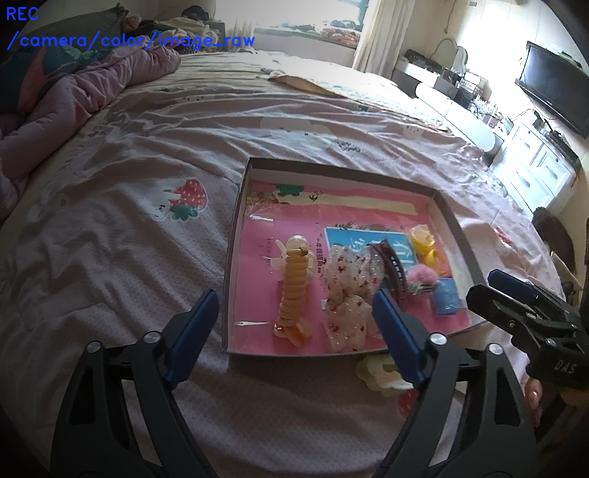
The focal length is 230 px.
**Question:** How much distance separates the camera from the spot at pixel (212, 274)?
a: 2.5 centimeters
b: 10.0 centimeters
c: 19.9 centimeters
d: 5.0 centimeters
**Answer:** c: 19.9 centimeters

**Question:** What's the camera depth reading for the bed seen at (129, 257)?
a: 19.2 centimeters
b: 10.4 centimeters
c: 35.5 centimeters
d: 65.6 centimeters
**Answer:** a: 19.2 centimeters

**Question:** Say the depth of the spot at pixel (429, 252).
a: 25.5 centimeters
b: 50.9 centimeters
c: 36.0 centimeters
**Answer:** a: 25.5 centimeters

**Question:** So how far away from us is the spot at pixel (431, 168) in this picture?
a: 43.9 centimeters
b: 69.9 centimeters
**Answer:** a: 43.9 centimeters

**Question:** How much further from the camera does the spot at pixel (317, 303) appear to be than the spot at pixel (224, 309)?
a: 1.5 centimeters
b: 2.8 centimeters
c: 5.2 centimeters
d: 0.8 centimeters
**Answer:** c: 5.2 centimeters

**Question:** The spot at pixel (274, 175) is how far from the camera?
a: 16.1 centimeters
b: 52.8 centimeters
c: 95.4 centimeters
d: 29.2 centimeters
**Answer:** d: 29.2 centimeters

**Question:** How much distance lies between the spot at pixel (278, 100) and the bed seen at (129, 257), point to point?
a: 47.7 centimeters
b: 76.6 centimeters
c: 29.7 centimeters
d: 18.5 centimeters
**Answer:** a: 47.7 centimeters

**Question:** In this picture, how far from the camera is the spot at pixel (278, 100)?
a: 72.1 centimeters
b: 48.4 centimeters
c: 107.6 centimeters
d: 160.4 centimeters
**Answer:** b: 48.4 centimeters

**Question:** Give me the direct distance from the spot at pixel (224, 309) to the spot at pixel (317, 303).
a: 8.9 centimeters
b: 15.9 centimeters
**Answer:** a: 8.9 centimeters

